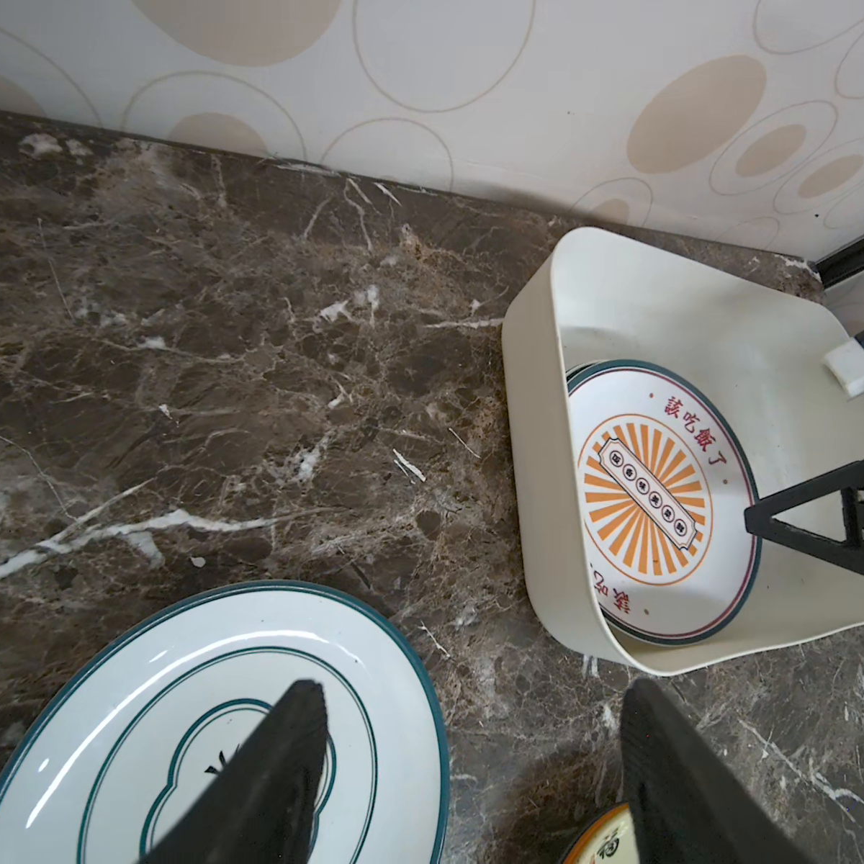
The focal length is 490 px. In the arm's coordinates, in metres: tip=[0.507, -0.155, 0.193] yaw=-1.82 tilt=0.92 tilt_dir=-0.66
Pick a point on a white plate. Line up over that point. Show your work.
White plate: at (87, 747)
Going straight down, the gripper lands at: (307, 660)
Gap right in the picture ~ -0.081 m
Gap up in the picture ~ -0.027 m
Picture right, in the arm's axes = (cos(yaw), sin(yaw)) = (cos(-1.82), sin(-1.82)) = (-0.247, -0.969)
Picture up, in the arm's axes = (-sin(yaw), cos(yaw)) = (0.969, -0.247)
Move = gap right * picture right + gap up * picture up = -0.081 * (-0.247, -0.969) + (-0.027) * (0.969, -0.247) = (-0.006, 0.085) m
Target = tip + move = (0.507, -0.155) + (-0.006, 0.085) = (0.501, -0.070) m
Length of the move = sqrt((-0.006)**2 + 0.085**2) = 0.085 m
Lined up to begin with (within 0.02 m)? 0.085 >= 0.02, so no
